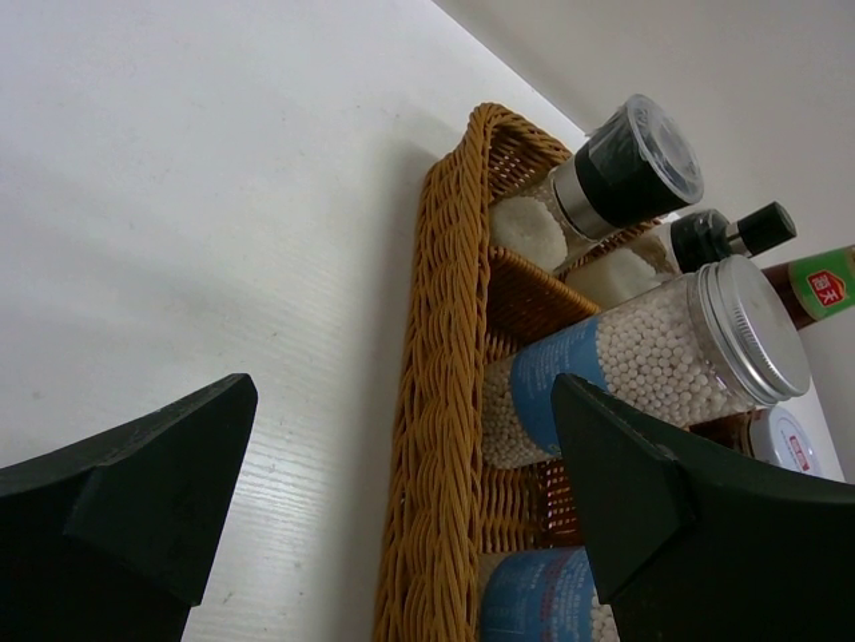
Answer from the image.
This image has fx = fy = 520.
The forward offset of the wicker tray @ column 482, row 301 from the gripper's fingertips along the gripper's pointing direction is 8.6 cm.
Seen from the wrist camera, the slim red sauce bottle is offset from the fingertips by 24.6 cm right.
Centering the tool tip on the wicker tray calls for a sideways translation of 3.6 cm right.
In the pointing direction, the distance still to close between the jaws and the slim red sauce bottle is 13.6 cm.
